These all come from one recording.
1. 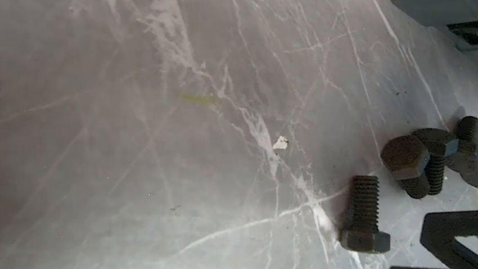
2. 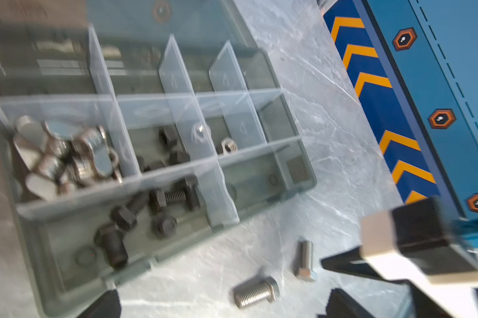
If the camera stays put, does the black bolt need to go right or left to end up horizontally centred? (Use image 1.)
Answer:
left
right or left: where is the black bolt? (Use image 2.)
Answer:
left
